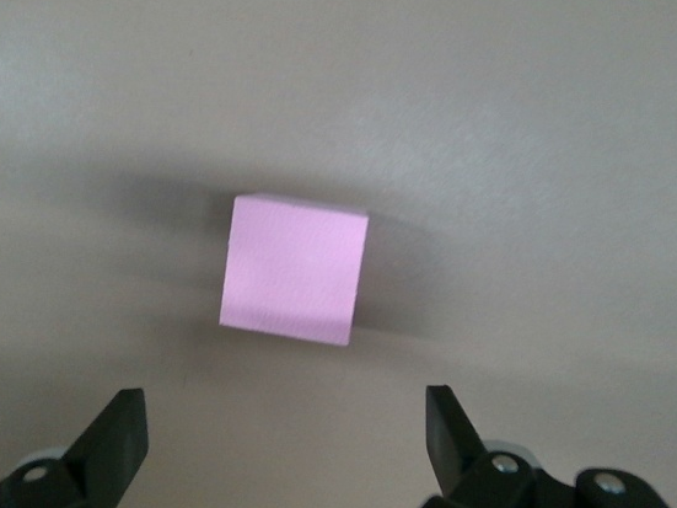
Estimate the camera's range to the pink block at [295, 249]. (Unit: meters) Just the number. 0.213
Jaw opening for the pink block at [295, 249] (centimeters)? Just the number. 5.9
